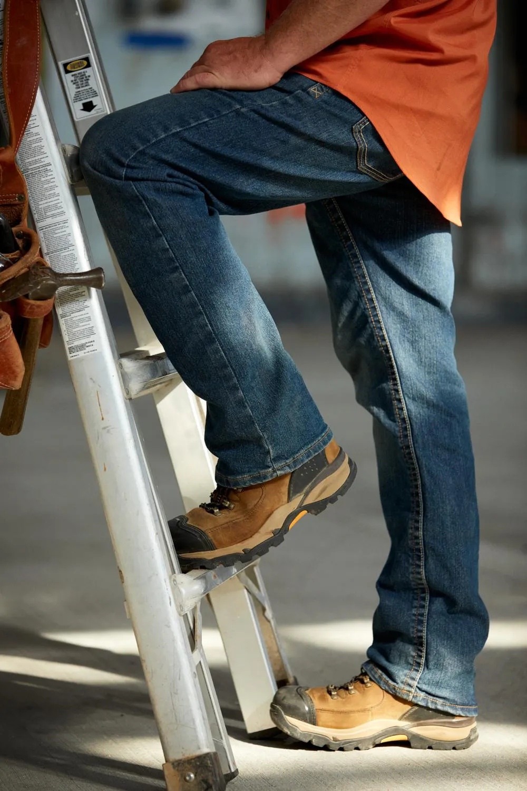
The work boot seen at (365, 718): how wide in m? 0.11
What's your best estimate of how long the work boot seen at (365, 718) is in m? 0.31
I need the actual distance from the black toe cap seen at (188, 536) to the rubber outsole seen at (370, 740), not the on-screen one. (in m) 0.45
